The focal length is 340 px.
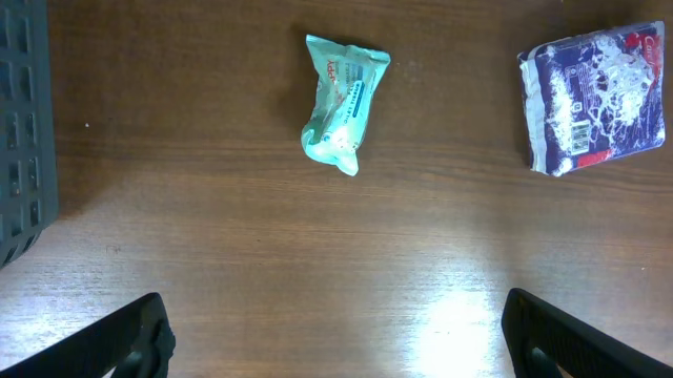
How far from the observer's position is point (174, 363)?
0.382m

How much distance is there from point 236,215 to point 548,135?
0.330 m

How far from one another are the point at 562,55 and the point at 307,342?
1.324ft

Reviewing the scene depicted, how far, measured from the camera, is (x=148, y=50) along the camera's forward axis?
0.324 meters

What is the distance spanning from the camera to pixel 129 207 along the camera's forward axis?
13.67 inches

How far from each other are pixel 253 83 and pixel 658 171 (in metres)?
0.496

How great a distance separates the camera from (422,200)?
38.6cm

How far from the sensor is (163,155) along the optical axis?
1.124 ft

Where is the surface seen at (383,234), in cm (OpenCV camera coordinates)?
(5.2, 5.1, 38.8)

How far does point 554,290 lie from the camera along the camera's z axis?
432 millimetres

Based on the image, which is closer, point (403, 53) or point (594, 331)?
point (594, 331)

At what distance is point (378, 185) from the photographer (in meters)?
0.377

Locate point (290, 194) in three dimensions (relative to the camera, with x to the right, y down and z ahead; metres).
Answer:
(-0.050, 0.005, 0.366)

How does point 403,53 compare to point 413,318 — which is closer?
point 403,53

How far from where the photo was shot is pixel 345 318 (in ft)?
1.313

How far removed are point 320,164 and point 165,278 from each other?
20.7 cm
